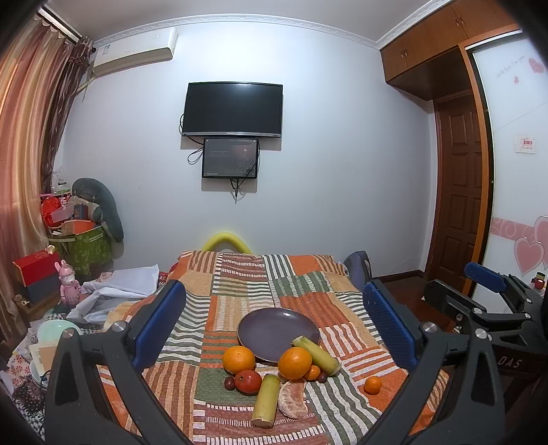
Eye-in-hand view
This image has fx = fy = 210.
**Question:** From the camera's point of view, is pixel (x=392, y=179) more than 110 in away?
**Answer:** nope

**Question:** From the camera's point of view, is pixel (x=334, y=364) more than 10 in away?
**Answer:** yep

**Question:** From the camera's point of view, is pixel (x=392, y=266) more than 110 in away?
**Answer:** nope

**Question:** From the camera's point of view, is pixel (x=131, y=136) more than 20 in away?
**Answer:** yep

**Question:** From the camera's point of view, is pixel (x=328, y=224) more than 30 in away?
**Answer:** yep

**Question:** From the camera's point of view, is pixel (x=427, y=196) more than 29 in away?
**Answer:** yep

